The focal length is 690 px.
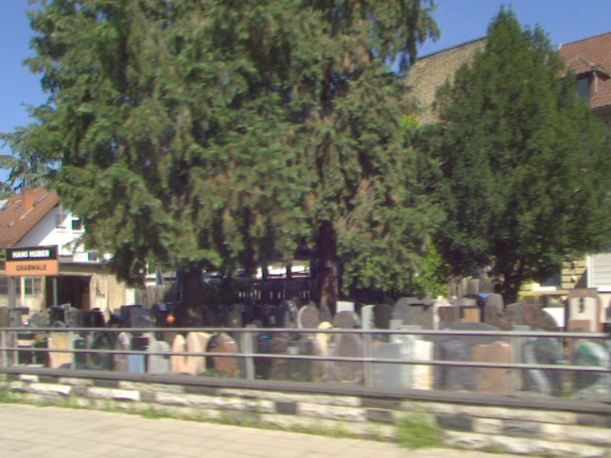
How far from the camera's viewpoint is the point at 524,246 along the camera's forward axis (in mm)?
17379

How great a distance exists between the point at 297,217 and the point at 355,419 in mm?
10825

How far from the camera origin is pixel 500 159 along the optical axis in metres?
16.8

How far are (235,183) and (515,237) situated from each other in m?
8.27

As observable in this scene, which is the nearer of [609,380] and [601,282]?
[609,380]

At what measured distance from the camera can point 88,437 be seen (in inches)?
282

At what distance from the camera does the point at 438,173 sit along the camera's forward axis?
17075mm

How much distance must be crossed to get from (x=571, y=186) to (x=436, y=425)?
1368cm

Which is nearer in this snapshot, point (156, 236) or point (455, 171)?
point (156, 236)

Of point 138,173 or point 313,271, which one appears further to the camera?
point 313,271

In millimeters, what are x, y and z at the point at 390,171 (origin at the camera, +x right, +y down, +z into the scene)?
(2253, -1458, 18495)

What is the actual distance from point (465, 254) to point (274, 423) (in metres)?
11.3

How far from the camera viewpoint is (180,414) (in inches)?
310

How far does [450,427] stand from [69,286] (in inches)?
1500

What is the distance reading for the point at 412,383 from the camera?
814 cm

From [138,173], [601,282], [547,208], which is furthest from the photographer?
[601,282]

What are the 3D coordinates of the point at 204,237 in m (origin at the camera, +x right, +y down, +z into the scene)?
(-1.81, 0.15, 12.53)

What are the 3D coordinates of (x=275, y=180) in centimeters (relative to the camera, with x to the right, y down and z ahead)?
(-65, -99, 1506)

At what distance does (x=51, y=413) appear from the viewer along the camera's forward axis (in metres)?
8.56

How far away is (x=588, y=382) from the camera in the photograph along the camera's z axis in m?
5.54

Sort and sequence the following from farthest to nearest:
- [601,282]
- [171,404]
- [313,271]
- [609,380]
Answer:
[601,282] > [313,271] > [171,404] > [609,380]

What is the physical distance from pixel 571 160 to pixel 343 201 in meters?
5.57

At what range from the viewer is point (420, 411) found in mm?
6292
